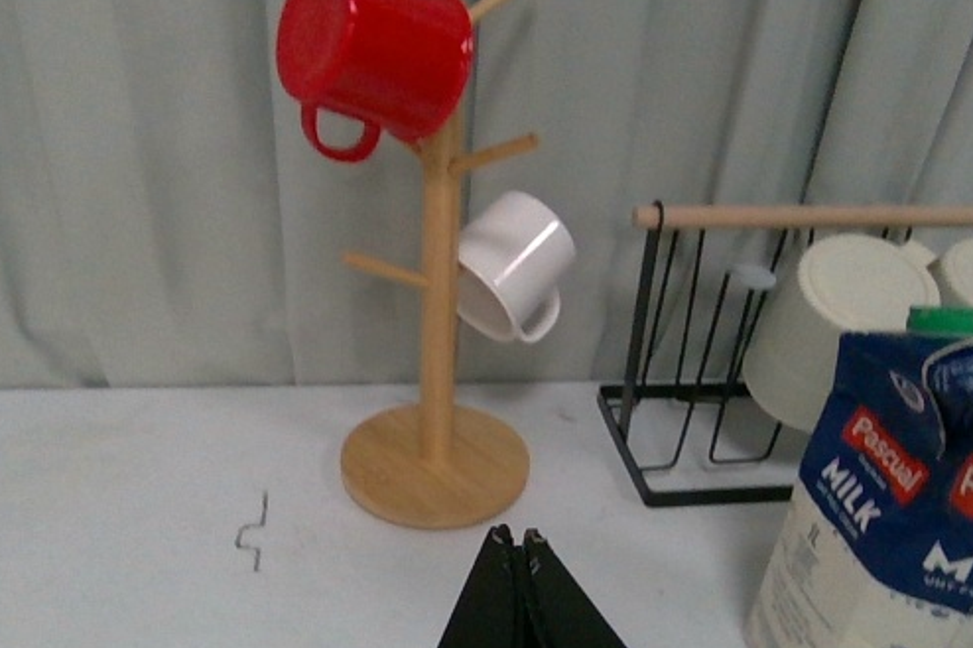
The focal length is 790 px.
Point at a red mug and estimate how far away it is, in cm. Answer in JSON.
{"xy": [373, 50], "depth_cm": 34.0}
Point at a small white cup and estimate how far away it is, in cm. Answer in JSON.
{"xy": [517, 249], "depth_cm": 46.1}
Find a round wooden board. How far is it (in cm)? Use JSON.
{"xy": [463, 489], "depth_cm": 49.1}
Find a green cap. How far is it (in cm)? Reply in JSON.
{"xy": [954, 322], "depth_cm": 28.3}
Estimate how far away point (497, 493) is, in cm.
49.0
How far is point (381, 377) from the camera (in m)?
0.609
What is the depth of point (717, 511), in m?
0.498
